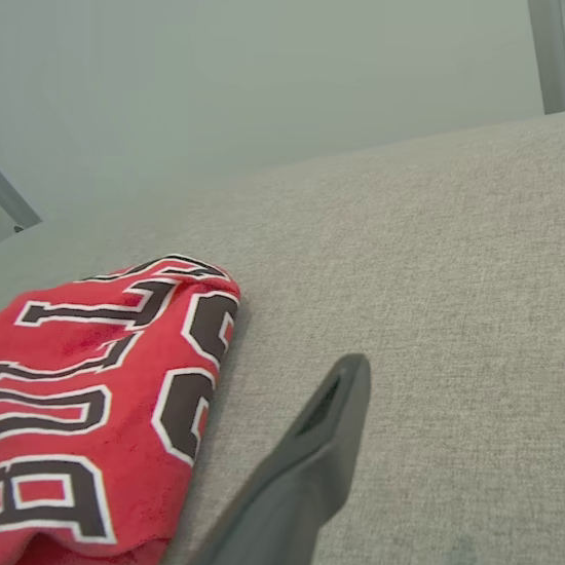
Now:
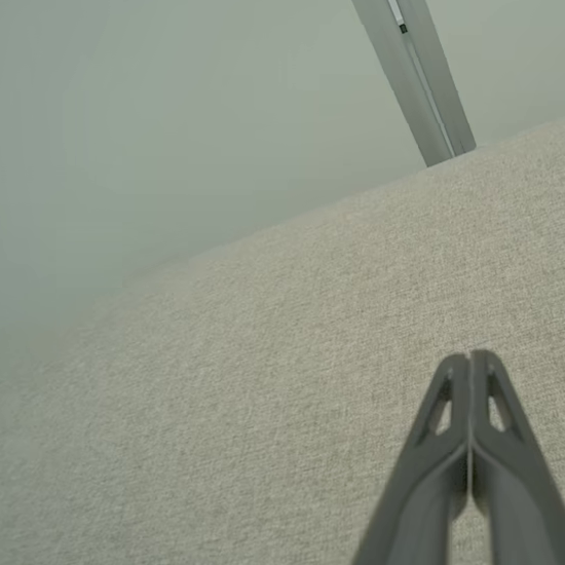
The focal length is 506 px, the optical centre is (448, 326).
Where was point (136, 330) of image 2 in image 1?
[255, 214]
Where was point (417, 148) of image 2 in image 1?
[540, 90]
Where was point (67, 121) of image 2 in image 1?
[197, 2]
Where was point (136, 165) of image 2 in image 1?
[254, 60]
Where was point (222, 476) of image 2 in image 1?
hidden
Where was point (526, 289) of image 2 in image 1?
out of view
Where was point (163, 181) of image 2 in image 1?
[278, 82]
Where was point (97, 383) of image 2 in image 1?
[214, 256]
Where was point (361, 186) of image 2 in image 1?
[472, 125]
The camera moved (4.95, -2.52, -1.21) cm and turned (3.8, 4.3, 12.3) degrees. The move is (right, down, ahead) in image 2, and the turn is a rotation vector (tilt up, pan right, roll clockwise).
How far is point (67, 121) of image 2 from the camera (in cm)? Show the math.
Match in image 1: (197, 2)
Lens distortion: too large to triangulate
Estimated depth: about 62.9 cm
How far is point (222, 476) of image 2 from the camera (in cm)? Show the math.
Match in image 1: hidden, so can't triangulate
Estimated depth: about 21.6 cm
